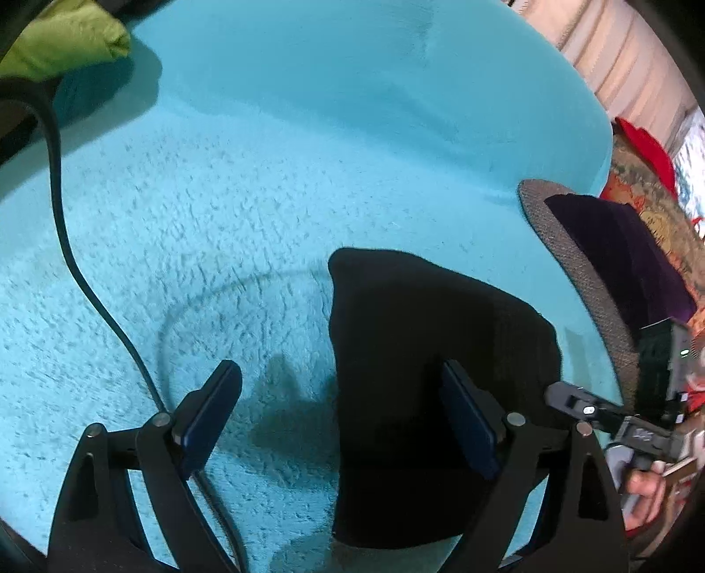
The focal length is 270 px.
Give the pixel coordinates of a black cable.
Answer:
(61,229)

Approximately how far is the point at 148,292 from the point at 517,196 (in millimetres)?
732

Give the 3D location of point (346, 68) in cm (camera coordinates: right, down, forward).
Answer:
(0.5, -39.3, 36.8)

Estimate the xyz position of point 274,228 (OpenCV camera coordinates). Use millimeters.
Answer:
(-56, -48, 210)

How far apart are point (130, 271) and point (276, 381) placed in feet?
0.406

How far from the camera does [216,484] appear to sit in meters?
0.098

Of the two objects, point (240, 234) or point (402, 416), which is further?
point (240, 234)

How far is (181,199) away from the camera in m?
0.196

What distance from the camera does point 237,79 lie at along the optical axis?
35.5cm

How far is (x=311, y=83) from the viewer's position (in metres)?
0.383

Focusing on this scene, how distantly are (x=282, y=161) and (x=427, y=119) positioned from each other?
0.335 metres

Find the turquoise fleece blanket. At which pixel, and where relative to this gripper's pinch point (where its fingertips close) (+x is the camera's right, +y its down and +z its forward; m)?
(220, 212), offset (-0.102, -0.098, 0.071)

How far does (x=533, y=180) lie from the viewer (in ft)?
1.703

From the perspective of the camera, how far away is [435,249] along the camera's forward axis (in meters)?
0.277

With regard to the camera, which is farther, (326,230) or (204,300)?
(326,230)

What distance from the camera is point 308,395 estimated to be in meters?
0.145

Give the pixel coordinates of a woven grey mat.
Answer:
(581, 273)

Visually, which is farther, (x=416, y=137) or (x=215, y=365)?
(x=416, y=137)

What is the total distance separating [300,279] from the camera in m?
0.190

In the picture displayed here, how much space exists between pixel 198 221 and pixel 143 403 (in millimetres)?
140
